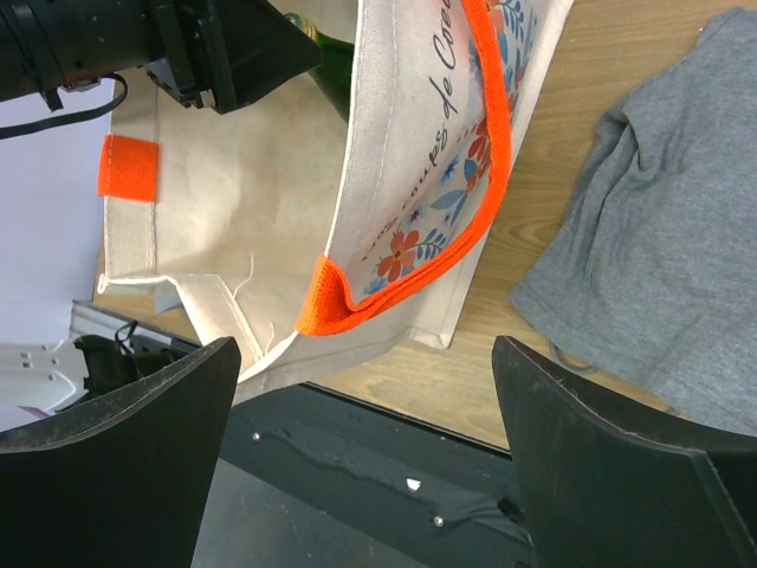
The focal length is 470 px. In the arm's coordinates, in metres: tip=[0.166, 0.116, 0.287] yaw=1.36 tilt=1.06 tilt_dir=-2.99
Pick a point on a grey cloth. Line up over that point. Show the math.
Grey cloth: at (662, 237)
Going straight down, the gripper lands at: (547, 331)
Gap right in the picture: about 0.082 m
Gap up in the picture: about 0.062 m
Picture right, in the arm's axes = (cos(yaw), sin(yaw)) = (cos(1.36), sin(1.36)) = (0.209, 0.978)
Picture up, in the arm's axes = (-sin(yaw), cos(yaw)) = (-0.978, 0.209)
Move = gap right * picture right + gap up * picture up = 0.082 * (0.209, 0.978) + 0.062 * (-0.978, 0.209) = (-0.043, 0.093) m
New position = tip + move = (0.166, 0.116) + (-0.043, 0.093) = (0.123, 0.209) m
Length of the move = sqrt((-0.043)^2 + 0.093^2) = 0.102 m
Lined up to begin with (within 0.02 m)? 0.102 >= 0.02, so no
